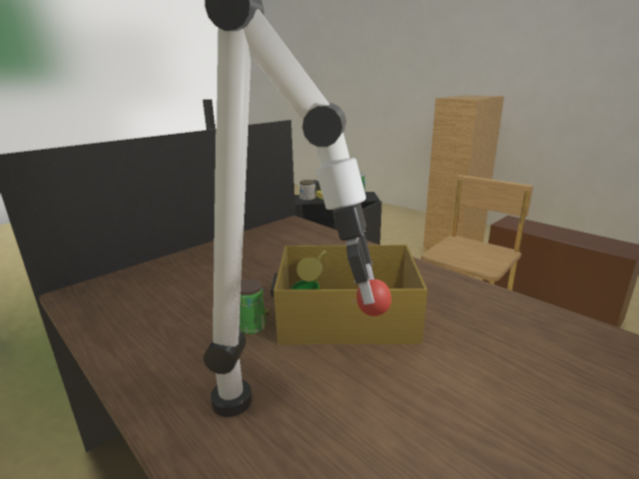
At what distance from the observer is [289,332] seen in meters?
1.119

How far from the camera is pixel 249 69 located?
0.651 meters

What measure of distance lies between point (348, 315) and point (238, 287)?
1.282 ft

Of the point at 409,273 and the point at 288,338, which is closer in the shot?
the point at 288,338

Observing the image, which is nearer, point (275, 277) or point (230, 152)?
point (230, 152)

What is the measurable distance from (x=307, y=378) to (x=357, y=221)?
1.609ft

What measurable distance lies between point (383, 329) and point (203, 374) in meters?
0.484

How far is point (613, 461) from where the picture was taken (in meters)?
0.779

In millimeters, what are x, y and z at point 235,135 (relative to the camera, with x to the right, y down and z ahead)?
(-140, -173, 675)

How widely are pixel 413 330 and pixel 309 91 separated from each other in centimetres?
71.2

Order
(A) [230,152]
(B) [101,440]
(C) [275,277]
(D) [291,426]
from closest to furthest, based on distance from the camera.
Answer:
1. (A) [230,152]
2. (D) [291,426]
3. (C) [275,277]
4. (B) [101,440]

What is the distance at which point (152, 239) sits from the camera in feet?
5.406

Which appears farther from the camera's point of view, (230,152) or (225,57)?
(230,152)

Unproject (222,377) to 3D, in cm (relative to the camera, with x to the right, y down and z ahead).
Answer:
(-20.9, 29.7, 87.7)

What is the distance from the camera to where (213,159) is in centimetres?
174.1

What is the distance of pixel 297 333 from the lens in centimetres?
111.9

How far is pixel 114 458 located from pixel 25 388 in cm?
76.1

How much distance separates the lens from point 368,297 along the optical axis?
28.96 inches

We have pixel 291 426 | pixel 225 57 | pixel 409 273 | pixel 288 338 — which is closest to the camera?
pixel 225 57

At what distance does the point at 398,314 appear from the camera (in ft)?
3.574

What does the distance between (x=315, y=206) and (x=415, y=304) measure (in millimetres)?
1433

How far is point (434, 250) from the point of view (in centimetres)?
238.3

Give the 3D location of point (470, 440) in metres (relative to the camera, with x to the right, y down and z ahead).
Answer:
(0.307, 0.409, 0.829)
